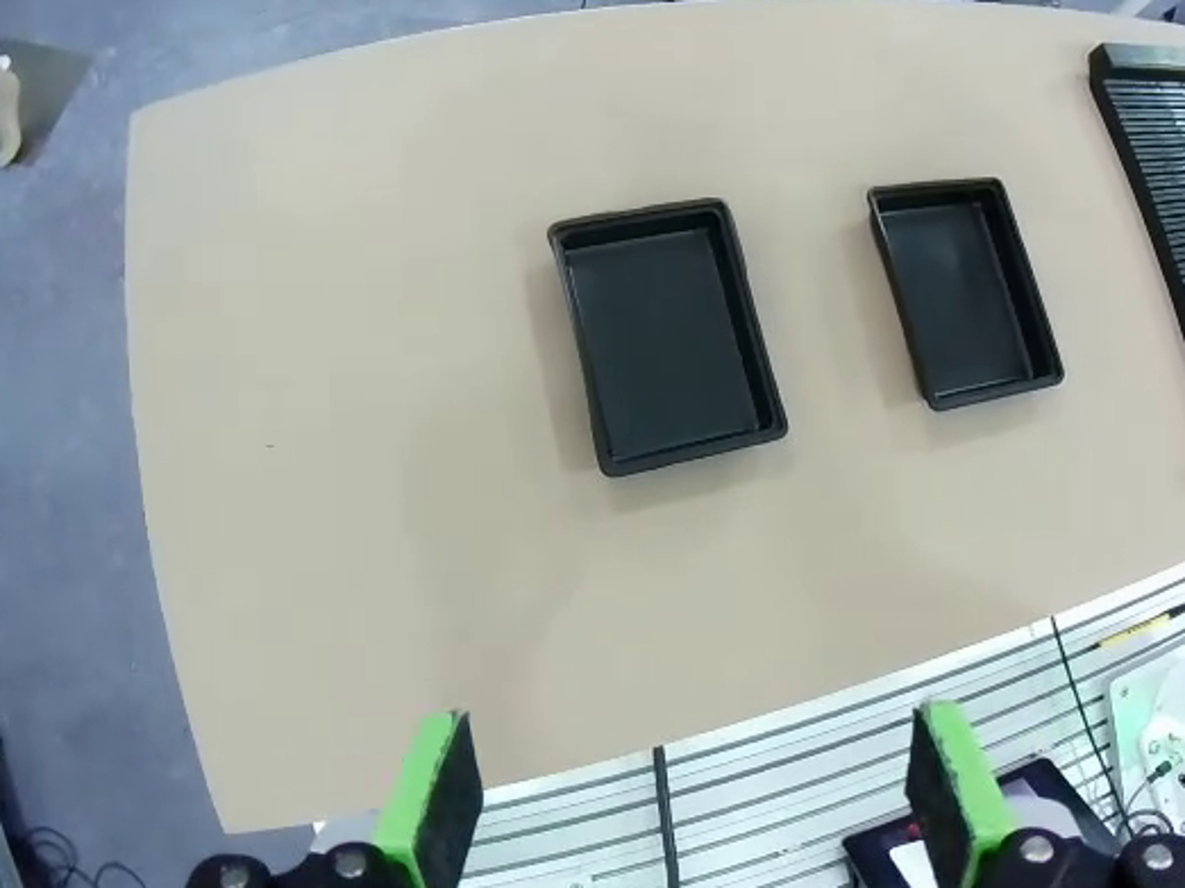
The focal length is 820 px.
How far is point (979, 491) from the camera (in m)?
0.65
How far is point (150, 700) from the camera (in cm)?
125.1
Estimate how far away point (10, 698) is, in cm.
117.4
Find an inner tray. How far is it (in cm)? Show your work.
Location: (664, 321)
Endpoints: (641, 212), (696, 458)
Apparent size = √((696 − 641)² + (458 − 212)²) = 252 px
Actual size ≈ 18.9 cm
Distance from the camera = focal length × actual size ÷ apparent size = 820 × 18.9 ÷ 252 = 61.5 cm
